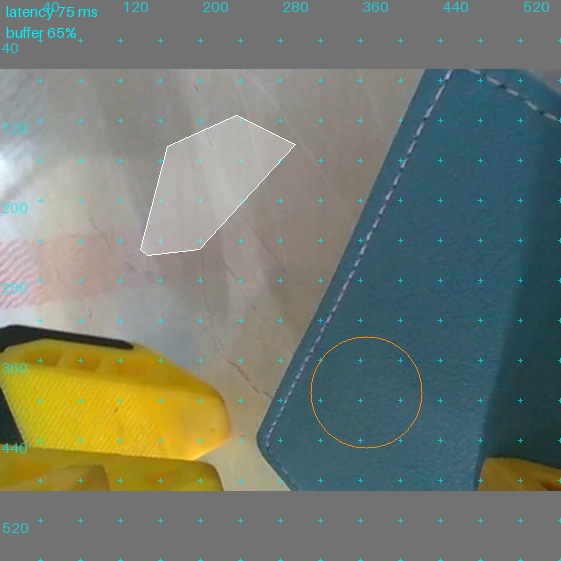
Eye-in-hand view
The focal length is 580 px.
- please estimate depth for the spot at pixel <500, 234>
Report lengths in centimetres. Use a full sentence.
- The spot at pixel <500, 234> appears at a camera distance of 8.2 centimetres.
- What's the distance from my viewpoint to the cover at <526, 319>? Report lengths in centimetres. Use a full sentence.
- The cover at <526, 319> is at a depth of 8.2 centimetres.
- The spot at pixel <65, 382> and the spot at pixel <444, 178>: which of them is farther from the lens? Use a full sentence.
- Of the spot at pixel <65, 382> and the spot at pixel <444, 178>, the one with the larger depth is the spot at pixel <65, 382>.
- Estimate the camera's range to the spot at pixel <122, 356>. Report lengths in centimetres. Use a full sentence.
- Judging by eye, the spot at pixel <122, 356> is 16.5 centimetres from the camera.
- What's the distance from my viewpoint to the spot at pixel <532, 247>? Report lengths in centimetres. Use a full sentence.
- The spot at pixel <532, 247> appears at a camera distance of 7.9 centimetres.
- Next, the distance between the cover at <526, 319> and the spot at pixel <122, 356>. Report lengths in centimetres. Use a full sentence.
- Taking depth into account, the cover at <526, 319> and the spot at pixel <122, 356> are 11.7 centimetres apart.
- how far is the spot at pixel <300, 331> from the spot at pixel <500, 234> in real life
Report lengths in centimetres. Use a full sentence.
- The Euclidean distance from the spot at pixel <500, 234> to the spot at pixel <300, 331> measures 6.7 centimetres.
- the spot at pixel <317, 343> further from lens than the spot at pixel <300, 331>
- No
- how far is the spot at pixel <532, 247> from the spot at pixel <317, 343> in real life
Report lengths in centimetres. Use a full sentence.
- Taking depth into account, the spot at pixel <317, 343> and the spot at pixel <532, 247> are 4.8 centimetres apart.
